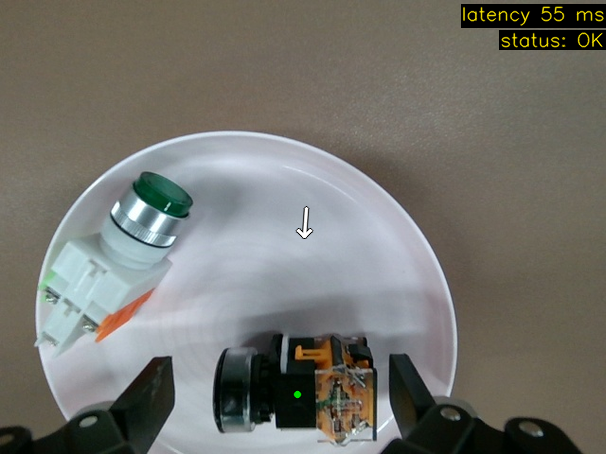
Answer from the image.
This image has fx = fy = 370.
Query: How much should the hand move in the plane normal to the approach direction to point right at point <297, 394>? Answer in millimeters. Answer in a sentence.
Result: Jog 8 mm right and 6 mm down.
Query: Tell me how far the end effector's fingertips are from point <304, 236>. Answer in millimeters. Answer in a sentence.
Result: Point <304, 236> is 57 mm away.
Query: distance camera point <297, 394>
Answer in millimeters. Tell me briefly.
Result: About 148 mm from the camera.
